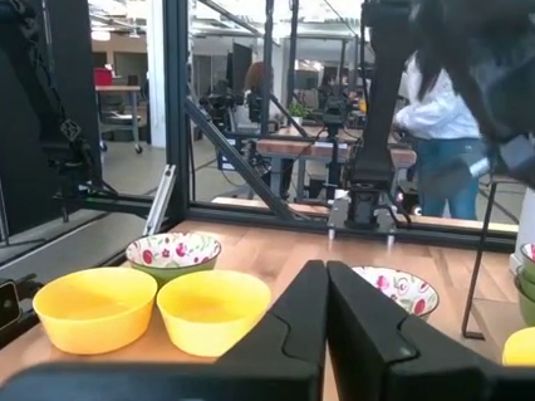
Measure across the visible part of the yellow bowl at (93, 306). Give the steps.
Physical size ~ 11.1 cm
Opposite edges: (35, 311), (151, 311)
Size in the image = 151 - 35 = 116 px
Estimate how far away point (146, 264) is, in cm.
54.6
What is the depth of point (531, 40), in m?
0.265
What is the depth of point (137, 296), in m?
0.468
